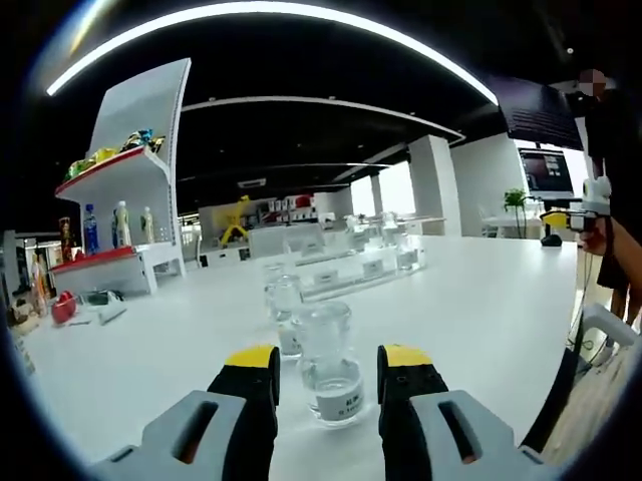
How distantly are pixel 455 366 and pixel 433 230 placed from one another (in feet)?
14.32

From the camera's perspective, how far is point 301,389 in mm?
162

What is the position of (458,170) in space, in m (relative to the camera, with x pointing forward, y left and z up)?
(4.506, -3.397, 1.897)

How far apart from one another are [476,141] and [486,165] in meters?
0.65

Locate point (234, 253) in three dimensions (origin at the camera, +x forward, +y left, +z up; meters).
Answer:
(2.338, 1.106, -0.107)

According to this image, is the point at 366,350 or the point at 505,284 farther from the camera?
the point at 505,284

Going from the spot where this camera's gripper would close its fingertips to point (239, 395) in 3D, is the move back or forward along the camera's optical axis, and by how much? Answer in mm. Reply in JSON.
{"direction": "back", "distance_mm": 66}

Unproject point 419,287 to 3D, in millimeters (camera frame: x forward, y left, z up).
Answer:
(389, -183, -86)

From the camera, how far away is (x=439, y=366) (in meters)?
0.16

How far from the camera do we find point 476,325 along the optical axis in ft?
0.67

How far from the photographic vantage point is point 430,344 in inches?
7.86

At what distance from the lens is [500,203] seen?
11.790 feet

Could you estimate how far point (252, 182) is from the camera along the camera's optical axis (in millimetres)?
5555

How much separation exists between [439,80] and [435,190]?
7.769 ft

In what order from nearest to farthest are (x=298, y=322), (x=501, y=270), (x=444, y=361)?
(x=298, y=322) → (x=444, y=361) → (x=501, y=270)

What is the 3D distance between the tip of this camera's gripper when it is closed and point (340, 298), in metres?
0.28

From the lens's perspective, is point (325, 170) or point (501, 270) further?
point (325, 170)

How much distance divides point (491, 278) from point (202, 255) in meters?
2.58

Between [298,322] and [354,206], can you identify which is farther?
[354,206]

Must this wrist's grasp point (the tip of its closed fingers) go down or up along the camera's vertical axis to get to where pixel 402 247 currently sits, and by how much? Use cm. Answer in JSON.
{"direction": "up", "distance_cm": 4.3}

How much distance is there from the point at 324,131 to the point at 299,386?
4.31 meters

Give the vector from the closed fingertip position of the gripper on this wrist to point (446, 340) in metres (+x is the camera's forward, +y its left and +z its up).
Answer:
(0.073, -0.139, -0.060)

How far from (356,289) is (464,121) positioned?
4756mm

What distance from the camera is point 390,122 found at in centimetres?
355.4

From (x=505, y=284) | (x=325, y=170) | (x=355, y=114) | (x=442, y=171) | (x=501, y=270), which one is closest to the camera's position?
(x=505, y=284)

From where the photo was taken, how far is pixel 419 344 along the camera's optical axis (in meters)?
0.20

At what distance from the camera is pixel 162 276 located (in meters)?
0.89
